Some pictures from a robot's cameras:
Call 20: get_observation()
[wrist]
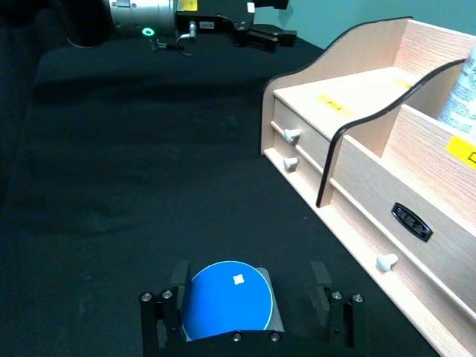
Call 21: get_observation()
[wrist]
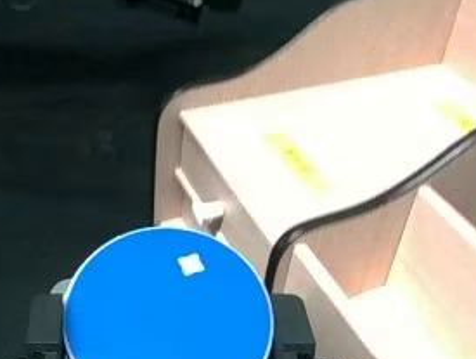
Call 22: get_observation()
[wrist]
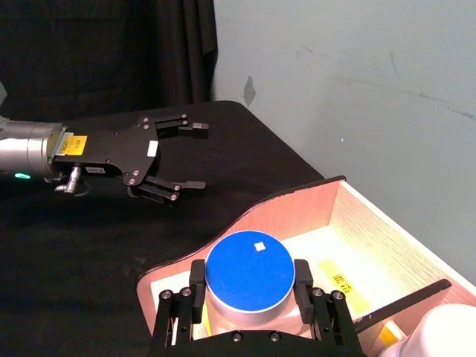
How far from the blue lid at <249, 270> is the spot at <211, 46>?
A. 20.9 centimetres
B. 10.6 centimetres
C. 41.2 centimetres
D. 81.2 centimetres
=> D. 81.2 centimetres
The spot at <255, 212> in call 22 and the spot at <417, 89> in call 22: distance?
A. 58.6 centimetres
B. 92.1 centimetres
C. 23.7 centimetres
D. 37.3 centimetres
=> C. 23.7 centimetres
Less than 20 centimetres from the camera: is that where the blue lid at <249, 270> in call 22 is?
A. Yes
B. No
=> A. Yes
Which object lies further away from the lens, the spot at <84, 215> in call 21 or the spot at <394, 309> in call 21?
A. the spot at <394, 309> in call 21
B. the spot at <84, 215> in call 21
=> B. the spot at <84, 215> in call 21
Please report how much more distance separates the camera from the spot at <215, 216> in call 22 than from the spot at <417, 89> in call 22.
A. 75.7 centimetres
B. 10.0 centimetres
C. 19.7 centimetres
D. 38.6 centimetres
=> B. 10.0 centimetres
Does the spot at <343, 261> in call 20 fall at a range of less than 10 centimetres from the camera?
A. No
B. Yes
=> A. No
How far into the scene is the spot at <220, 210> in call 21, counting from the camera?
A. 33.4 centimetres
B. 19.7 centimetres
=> A. 33.4 centimetres
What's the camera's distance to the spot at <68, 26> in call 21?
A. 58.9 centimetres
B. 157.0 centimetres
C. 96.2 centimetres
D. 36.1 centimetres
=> A. 58.9 centimetres
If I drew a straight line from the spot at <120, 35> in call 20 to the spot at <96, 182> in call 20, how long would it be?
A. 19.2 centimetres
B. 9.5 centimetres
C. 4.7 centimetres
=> A. 19.2 centimetres
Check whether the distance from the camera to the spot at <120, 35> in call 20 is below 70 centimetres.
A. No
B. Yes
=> B. Yes
